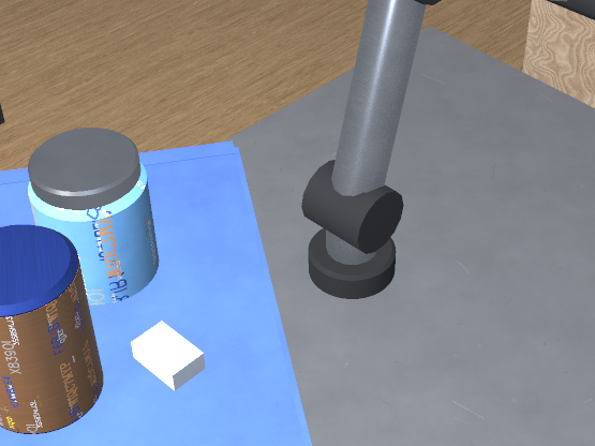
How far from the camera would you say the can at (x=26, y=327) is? 61.0 cm.
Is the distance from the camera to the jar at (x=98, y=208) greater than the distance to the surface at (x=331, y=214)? No.
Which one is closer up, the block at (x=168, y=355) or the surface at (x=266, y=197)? The block at (x=168, y=355).
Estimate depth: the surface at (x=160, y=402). 69.0 cm.
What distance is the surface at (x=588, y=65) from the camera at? 185.1 cm.
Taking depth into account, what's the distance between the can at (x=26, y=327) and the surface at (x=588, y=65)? 143.1 cm.
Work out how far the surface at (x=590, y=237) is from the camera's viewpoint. 122.6 cm.
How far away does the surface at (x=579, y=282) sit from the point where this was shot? 117.4 cm.
